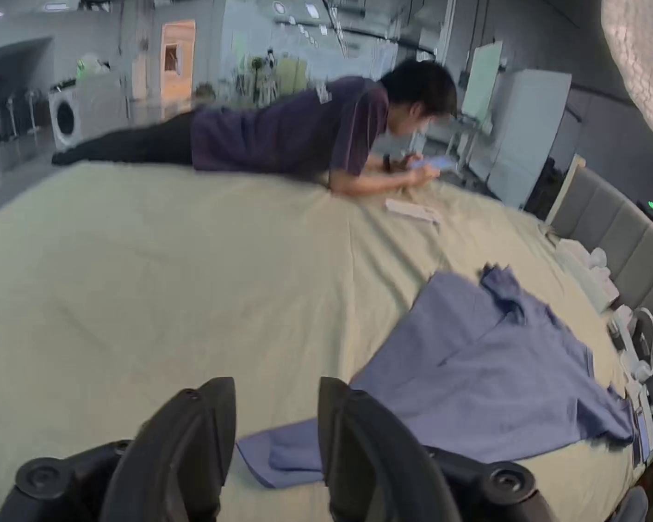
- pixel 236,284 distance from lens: 32.3 cm
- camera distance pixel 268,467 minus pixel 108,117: -133.6 cm
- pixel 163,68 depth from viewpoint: 464.2 cm
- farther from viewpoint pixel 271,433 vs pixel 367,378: pixel 367,378
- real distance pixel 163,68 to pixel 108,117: 533.5 cm
